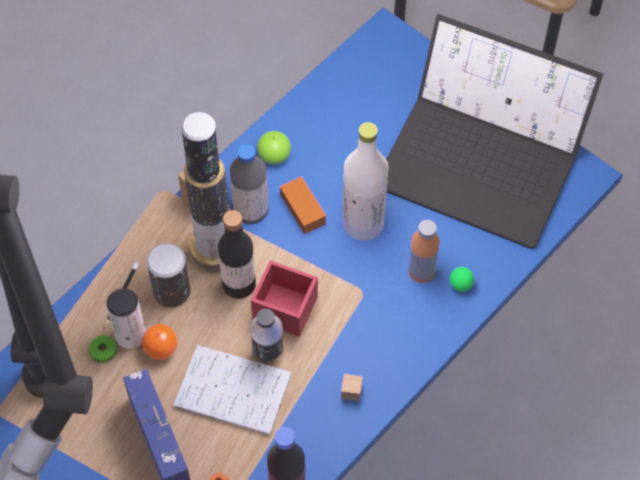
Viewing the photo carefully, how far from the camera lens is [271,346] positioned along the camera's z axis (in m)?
2.436

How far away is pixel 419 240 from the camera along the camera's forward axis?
246.9 centimetres

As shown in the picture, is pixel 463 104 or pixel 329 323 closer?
pixel 329 323

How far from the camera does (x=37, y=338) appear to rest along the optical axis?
2.066 m

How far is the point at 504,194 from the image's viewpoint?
2653 mm

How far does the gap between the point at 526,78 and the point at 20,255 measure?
3.386ft

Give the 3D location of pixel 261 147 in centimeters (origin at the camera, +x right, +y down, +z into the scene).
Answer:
(-10.7, -17.0, 266.0)

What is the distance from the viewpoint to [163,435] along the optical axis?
91.98 inches

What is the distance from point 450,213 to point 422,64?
1.130 feet

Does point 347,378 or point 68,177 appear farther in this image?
point 68,177

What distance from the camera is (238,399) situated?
2454 millimetres

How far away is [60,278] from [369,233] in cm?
103.2

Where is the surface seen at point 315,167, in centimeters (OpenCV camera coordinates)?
(-0.8, -13.5, 269.5)

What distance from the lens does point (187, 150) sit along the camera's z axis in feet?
7.459

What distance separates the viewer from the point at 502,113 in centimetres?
269.6

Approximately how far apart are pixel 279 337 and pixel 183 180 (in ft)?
1.147

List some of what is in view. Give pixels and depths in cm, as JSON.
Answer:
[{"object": "block", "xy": [303, 205], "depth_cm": 261.7}, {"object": "book", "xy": [233, 390], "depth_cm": 246.3}]
